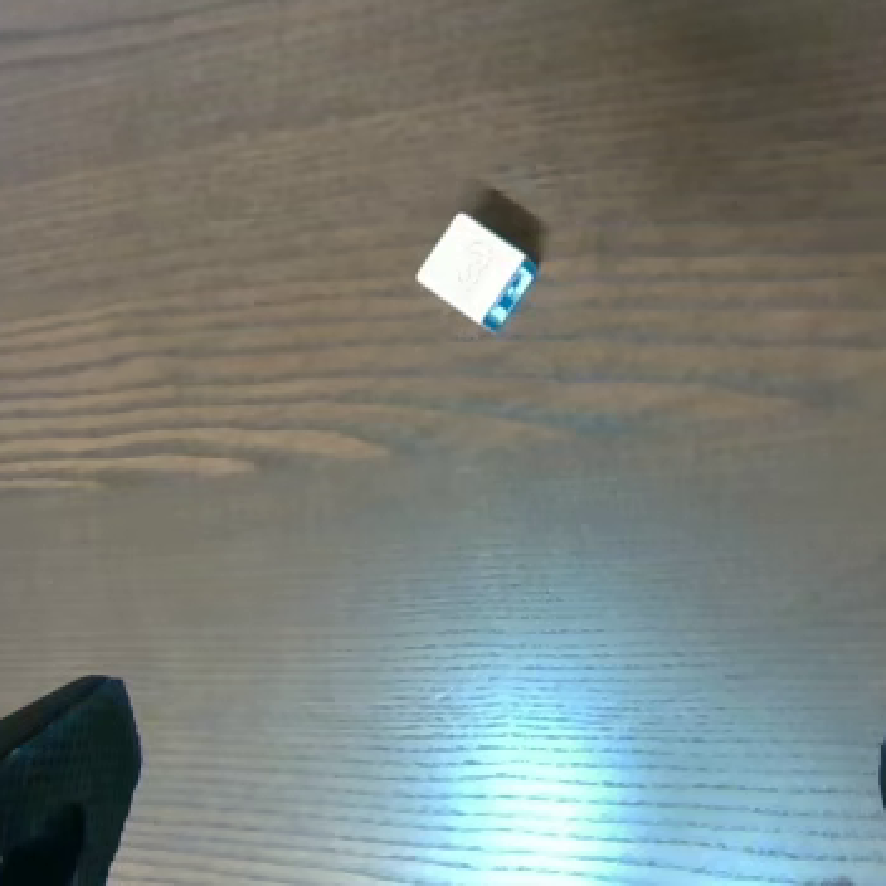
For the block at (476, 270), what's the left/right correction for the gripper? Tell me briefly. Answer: From here, 0.009 metres to the left.
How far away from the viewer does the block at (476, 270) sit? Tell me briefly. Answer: Looks like 0.297 metres.
